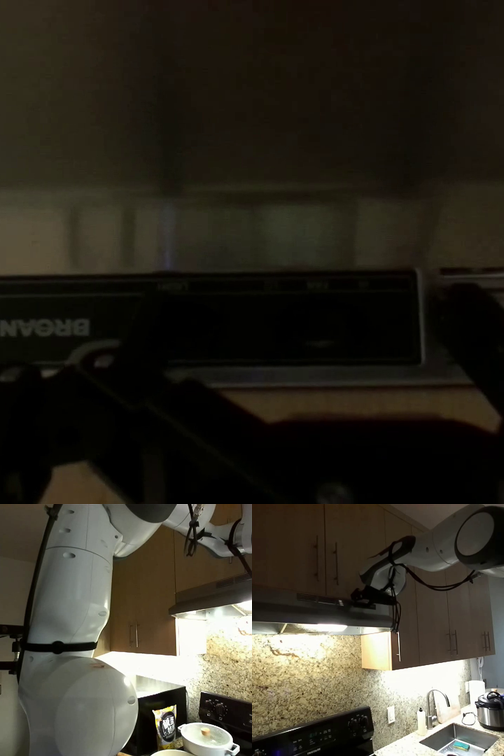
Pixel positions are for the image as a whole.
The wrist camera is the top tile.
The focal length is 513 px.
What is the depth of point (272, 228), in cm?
16.4
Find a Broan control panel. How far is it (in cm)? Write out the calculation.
Pixel: (228, 318)
Endpoints: (194, 274), (196, 366)
Size in pixels = √((196 - 194)² + (366 - 274)²) = 92 px
Real size ≈ 2.9 cm
Distance = focal length × real size / size in pixels = 513 × 2.9 / 92 = 16.2 cm
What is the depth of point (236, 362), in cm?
16.2
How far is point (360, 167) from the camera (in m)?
0.162
